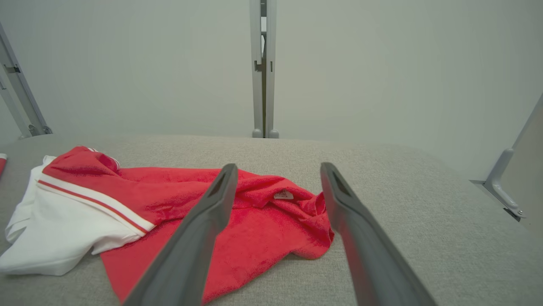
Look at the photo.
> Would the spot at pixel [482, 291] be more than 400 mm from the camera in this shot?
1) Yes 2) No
2)
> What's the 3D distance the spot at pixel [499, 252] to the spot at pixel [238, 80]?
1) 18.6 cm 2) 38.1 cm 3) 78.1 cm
3)
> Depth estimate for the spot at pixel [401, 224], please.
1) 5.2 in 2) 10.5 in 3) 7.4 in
2)
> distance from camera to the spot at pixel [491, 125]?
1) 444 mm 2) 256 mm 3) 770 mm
3)
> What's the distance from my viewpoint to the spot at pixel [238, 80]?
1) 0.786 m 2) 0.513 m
1)
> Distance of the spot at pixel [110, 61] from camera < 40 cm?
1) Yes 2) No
2)
